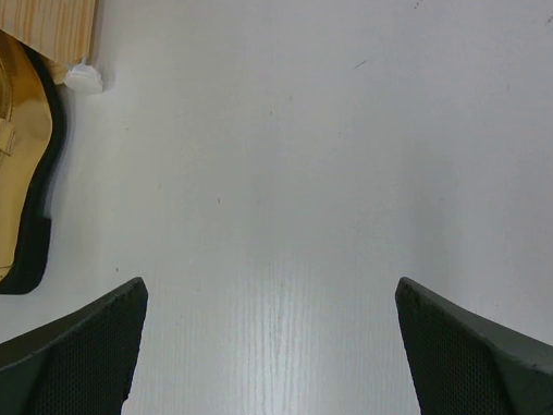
i need the depth for the point at [245, 307]
A rough figure will do. Tell me briefly.

Seen from the camera, the point at [245, 307] lies at a depth of 34 centimeters.

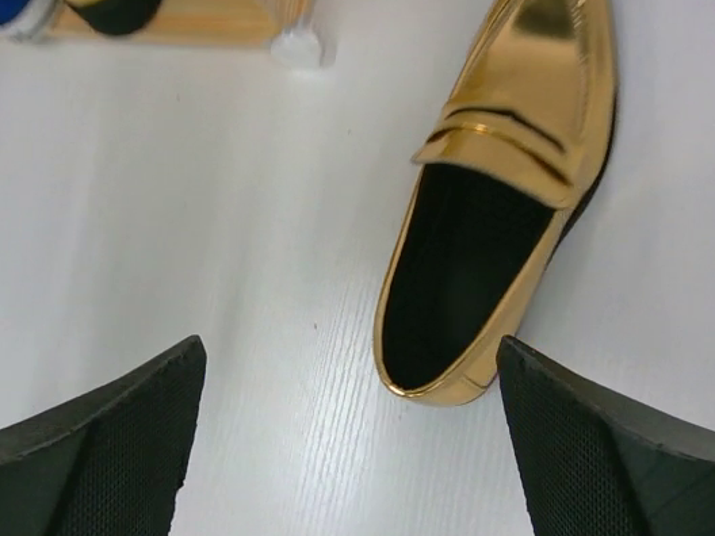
i need the depth for the point at [515, 19]
A rough figure will do. Tell me briefly.

Seen from the camera, the point at [515, 19] lies at a depth of 30 centimeters.

